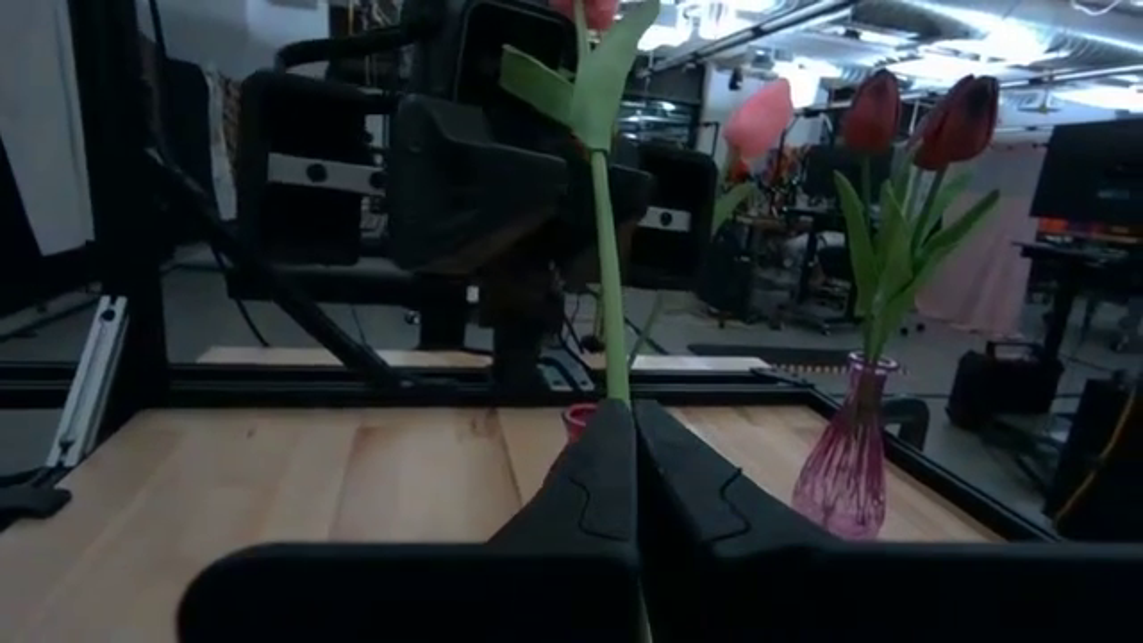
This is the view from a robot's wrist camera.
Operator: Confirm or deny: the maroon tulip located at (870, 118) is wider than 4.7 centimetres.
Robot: Nope
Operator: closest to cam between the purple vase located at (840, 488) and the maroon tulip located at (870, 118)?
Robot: The maroon tulip
